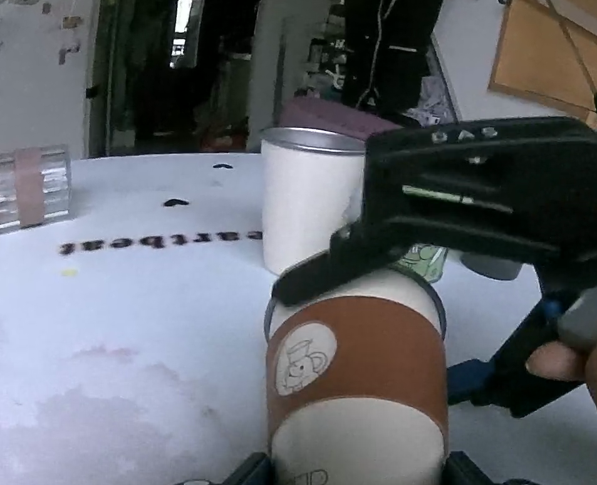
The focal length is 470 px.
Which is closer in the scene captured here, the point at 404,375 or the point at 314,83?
the point at 404,375

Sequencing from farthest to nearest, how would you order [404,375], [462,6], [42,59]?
[42,59]
[462,6]
[404,375]

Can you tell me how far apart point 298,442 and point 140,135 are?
449.8cm

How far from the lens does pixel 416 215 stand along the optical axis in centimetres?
14.0

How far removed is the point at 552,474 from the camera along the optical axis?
18.9cm

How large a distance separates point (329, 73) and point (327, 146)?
4.846 ft

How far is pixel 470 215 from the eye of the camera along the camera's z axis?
140 mm

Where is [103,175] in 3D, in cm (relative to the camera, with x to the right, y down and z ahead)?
(-25.1, -9.7, 56.9)

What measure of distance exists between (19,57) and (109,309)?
9.170ft

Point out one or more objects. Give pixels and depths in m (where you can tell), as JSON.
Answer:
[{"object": "ribbed glass jar", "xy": [5, 198]}, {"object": "white metal-rimmed cup", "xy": [307, 205], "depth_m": 0.319}, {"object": "white table", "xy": [77, 373], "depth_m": 0.225}, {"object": "brown sleeve", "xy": [381, 351], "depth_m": 0.134}]

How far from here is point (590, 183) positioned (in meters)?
0.123

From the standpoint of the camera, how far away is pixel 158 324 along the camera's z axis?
0.907ft

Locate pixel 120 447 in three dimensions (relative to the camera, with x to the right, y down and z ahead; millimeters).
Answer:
(-81, 85, 182)

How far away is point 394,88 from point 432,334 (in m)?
1.139

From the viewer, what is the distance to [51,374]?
0.726ft

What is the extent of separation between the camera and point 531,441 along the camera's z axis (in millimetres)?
211

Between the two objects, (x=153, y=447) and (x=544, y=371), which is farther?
(x=153, y=447)

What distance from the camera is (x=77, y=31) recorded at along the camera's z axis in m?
2.346
